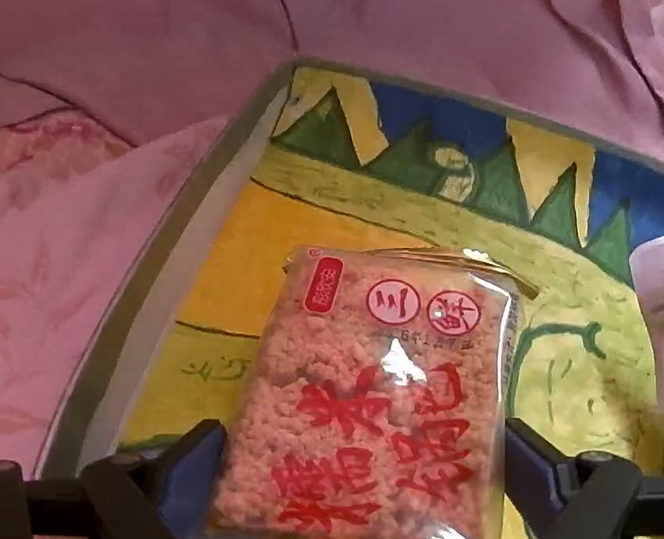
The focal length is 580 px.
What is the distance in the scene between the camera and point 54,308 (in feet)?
0.631

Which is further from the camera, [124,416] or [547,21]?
[547,21]

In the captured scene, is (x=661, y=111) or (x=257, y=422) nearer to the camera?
(x=257, y=422)

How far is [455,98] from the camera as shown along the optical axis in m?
0.289

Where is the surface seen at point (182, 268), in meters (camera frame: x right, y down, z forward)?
(-0.053, 0.000, 0.202)

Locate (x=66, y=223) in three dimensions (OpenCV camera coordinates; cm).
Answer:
(-10.9, -2.0, 22.1)

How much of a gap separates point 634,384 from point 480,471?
135 millimetres

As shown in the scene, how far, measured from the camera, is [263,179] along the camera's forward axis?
25.9 centimetres

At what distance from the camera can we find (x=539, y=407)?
197 mm

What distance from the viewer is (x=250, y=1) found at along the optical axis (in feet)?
1.199

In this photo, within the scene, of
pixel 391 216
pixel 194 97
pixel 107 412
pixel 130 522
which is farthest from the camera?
pixel 194 97

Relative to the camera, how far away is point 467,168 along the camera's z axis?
0.283m

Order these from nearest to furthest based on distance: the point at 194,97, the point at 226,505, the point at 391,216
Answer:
the point at 226,505, the point at 391,216, the point at 194,97

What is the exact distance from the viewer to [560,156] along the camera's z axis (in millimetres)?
287

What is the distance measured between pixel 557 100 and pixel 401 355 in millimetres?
334

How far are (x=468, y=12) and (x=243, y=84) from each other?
195 millimetres

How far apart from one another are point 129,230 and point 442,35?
29.9 cm

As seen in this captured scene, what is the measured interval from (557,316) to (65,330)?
193 millimetres

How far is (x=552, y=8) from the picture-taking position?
0.400 metres

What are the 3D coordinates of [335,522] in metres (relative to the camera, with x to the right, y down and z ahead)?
(0.000, 0.050, 0.107)

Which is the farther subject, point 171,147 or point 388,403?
point 171,147

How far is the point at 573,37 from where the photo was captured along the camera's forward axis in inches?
15.79

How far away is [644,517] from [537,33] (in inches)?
16.16
